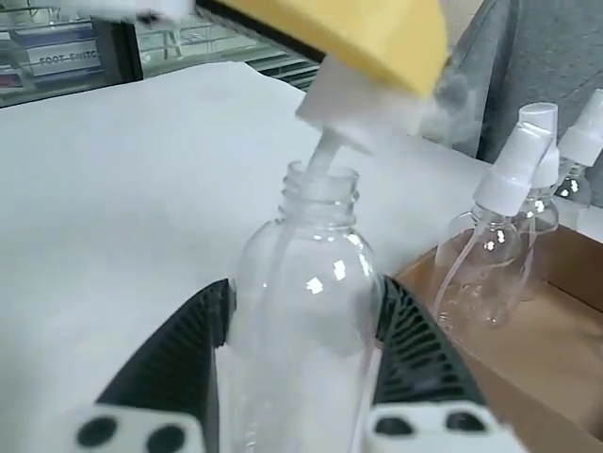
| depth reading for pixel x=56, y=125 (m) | 0.538 |
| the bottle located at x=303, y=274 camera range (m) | 0.116 |
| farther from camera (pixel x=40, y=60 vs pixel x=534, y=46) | pixel x=40, y=60 |
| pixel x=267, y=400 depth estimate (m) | 0.129 |
